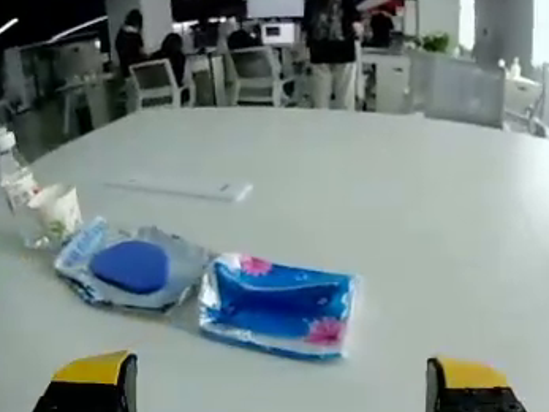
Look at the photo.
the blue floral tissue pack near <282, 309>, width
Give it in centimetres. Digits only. 13.5
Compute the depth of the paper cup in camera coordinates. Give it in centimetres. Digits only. 36.3
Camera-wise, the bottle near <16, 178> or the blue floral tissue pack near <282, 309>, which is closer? blue floral tissue pack
